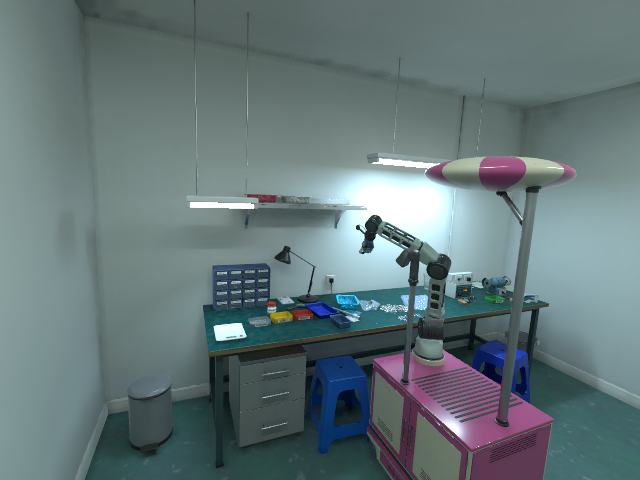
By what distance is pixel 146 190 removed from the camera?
213.6 cm

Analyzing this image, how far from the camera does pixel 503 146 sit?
10.925ft

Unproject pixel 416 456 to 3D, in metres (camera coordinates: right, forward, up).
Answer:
(0.478, 1.564, -1.073)

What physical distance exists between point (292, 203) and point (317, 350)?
54.11 inches

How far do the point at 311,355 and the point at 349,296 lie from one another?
70.1 cm

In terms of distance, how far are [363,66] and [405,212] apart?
4.248 feet

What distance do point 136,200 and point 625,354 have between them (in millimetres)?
3997

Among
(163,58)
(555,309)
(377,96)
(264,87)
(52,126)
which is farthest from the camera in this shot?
(555,309)

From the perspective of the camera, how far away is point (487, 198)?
3350 mm

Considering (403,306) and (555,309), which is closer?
(403,306)

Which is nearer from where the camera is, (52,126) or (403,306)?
(52,126)

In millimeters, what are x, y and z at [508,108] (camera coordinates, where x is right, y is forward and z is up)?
(1959, 3279, 1367)

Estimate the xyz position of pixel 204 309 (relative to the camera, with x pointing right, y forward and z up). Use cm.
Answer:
(-83.1, 227.0, -50.0)

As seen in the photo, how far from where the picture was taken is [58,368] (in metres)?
1.451

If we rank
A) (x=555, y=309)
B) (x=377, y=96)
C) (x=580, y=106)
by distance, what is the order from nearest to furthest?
(x=377, y=96), (x=580, y=106), (x=555, y=309)

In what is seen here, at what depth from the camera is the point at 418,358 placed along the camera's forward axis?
6.226 ft

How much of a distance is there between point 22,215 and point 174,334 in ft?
4.662

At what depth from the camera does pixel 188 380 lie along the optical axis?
7.965 ft

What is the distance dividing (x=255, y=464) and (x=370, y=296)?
4.772ft

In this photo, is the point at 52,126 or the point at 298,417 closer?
the point at 52,126

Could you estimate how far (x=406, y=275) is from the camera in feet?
10.125

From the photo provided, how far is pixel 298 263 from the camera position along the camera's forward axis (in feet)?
8.644

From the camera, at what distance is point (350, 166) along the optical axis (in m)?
2.688
